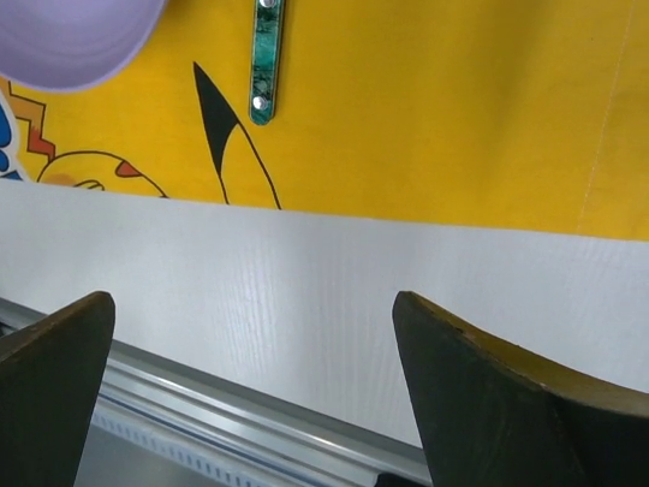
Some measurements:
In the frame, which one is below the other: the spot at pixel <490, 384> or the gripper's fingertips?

The spot at pixel <490, 384>.

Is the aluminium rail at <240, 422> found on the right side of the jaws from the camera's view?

No.

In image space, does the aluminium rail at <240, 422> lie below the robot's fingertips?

Yes.

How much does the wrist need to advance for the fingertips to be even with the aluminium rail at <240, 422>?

5.2 cm.

